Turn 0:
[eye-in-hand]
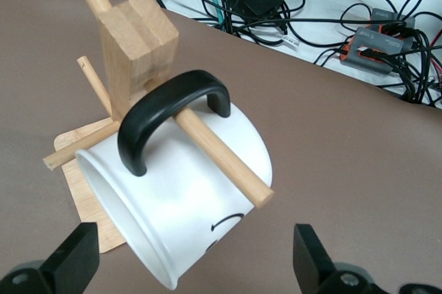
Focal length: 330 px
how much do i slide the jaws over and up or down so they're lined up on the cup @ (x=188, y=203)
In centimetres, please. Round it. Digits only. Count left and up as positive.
0, 2

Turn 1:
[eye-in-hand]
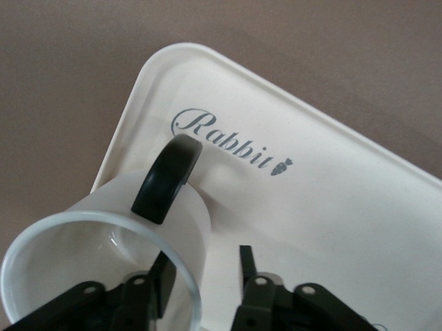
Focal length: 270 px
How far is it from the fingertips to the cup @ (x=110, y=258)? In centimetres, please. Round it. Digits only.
9

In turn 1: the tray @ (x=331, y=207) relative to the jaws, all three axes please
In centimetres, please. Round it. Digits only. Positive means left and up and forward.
-9, 3, 3

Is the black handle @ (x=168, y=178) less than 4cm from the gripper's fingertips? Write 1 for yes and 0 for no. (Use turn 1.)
0

